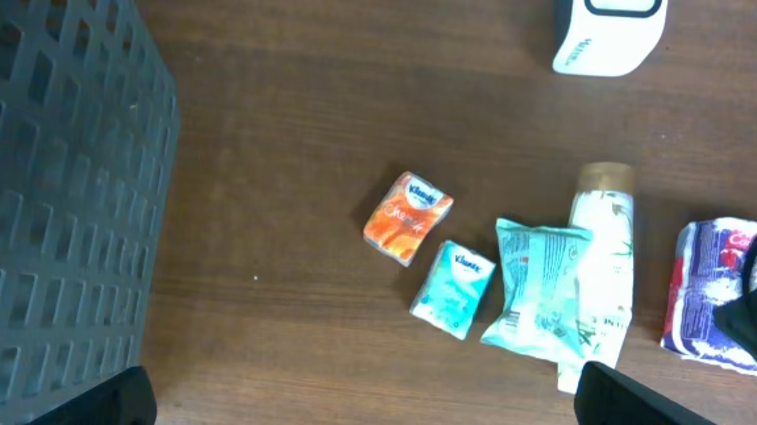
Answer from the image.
1. is the gripper right of the white barcode scanner
(A) No
(B) Yes
A
2. What's the distance to the white barcode scanner from the camera position?
(A) 40.2 cm
(B) 20.8 cm
A
3. vertical offset of the white barcode scanner from the tool axis in the gripper frame?
(A) down 7.2 cm
(B) up 7.2 cm
B
4. Along the approach direction, how far must the gripper still advance to reach the small orange box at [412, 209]?
(A) 29.6 cm
(B) 48.8 cm
(C) 18.0 cm
A
